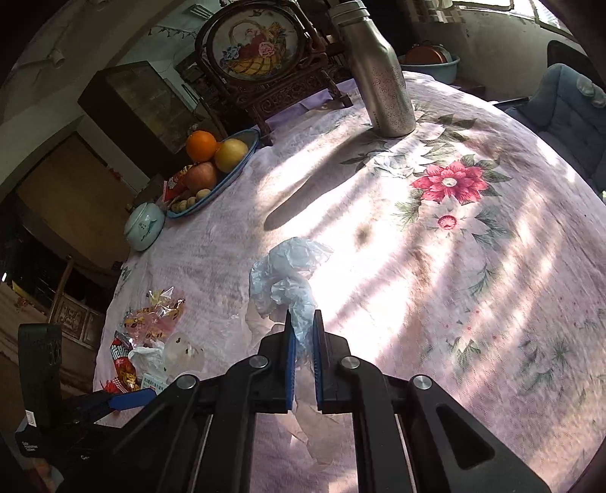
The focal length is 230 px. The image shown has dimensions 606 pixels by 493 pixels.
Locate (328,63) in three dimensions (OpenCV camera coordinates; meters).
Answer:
(0.055, -0.452, 0.399)

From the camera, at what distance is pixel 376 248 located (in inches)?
8.16

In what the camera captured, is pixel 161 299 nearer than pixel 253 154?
Yes

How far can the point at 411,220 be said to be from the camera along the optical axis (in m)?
0.205

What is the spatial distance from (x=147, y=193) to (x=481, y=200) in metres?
2.566

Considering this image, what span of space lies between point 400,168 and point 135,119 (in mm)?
2519

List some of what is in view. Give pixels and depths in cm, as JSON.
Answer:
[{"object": "crumpled plastic bag", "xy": [286, 275], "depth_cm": 12.8}]

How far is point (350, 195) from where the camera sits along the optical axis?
0.862 ft

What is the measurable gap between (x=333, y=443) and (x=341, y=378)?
111 mm

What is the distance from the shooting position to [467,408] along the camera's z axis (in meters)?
0.101

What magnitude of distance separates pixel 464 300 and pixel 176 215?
21.84 inches

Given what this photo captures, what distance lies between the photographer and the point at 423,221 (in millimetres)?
198

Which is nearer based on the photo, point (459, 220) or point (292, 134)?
point (459, 220)

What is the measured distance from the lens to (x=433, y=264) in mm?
171

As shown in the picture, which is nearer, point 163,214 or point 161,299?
point 161,299

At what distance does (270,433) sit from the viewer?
6.10 inches

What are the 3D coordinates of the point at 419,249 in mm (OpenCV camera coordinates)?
(100, -8, 185)

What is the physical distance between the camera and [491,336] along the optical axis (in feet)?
0.389
